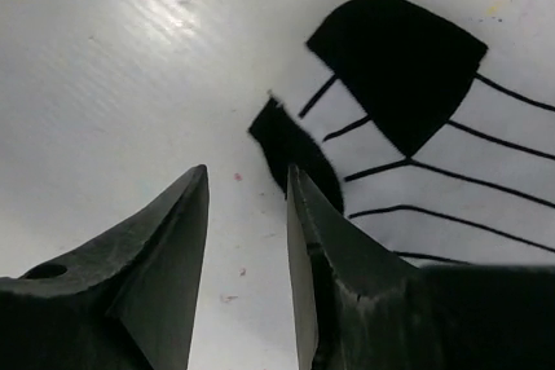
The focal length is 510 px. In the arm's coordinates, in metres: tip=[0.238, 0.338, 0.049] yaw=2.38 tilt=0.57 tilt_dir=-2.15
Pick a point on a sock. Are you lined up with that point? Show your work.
Sock: at (456, 168)
Where the gripper would land: (262, 136)
Gap right in the image ≈ 0.070 m
Gap up in the image ≈ -0.009 m
Image right, in the arm's axes = (cos(yaw), sin(yaw)) = (cos(2.38), sin(2.38)) = (-0.724, 0.690)
Image up, in the arm's axes = (-sin(yaw), cos(yaw)) = (-0.690, -0.724)
Move = gap right × image right + gap up × image up = 0.070 × (-0.724, 0.690) + (-0.009) × (-0.690, -0.724) = (-0.044, 0.055) m
Goal = tip + move = (0.238, 0.338) + (-0.044, 0.055) = (0.194, 0.393) m
Length of the move = √((-0.044)² + 0.055²) = 0.070 m
Lined up (within 0.02 m)? 0.070 ≥ 0.02, so no
